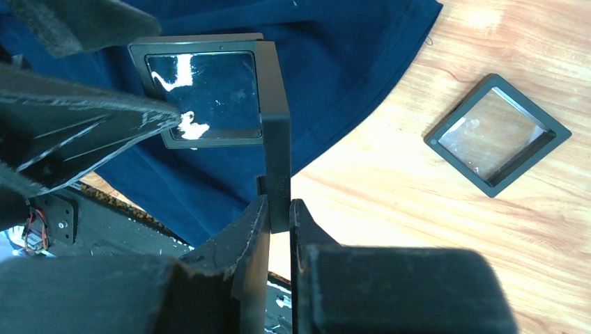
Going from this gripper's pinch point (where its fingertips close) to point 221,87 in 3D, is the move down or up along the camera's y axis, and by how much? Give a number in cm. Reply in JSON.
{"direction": "up", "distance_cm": 6.1}

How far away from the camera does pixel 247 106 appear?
17.1 cm

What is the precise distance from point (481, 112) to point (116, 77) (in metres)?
0.359

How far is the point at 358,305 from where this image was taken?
0.098 ft

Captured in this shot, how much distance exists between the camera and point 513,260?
259 millimetres

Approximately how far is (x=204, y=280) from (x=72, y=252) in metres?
0.503

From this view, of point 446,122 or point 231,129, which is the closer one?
point 231,129

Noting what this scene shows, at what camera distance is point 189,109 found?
0.568 ft

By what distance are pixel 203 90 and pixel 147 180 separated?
0.228 m

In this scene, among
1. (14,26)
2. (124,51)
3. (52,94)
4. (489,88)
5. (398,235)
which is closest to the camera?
(52,94)

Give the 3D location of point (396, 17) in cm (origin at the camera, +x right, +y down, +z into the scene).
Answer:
(7.8, -11.2, 22.3)

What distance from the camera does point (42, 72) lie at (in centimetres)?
36.5

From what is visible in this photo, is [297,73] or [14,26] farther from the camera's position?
[14,26]

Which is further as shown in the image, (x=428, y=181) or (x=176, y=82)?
(x=428, y=181)

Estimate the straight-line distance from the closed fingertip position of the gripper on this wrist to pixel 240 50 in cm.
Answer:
7.8

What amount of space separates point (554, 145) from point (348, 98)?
0.508 feet

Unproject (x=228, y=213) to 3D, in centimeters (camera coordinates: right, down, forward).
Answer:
(-6.6, 5.0, 31.0)

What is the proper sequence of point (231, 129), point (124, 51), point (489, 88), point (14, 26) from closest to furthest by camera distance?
point (231, 129)
point (489, 88)
point (124, 51)
point (14, 26)

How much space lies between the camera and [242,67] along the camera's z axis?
6.14 inches

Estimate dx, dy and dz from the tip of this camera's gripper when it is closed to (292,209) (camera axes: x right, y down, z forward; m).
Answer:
(0.006, 0.000, -0.029)

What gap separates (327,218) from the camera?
0.302 m

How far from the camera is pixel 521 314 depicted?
26.8cm

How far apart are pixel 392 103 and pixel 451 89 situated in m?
0.046

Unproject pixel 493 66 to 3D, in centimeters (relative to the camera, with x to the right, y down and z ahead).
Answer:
(15.5, -7.7, 22.9)

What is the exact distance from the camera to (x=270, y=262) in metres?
0.334

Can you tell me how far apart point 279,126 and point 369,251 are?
0.074 m

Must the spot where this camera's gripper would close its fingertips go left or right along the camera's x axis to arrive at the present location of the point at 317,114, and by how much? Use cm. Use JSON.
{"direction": "right", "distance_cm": 2.9}
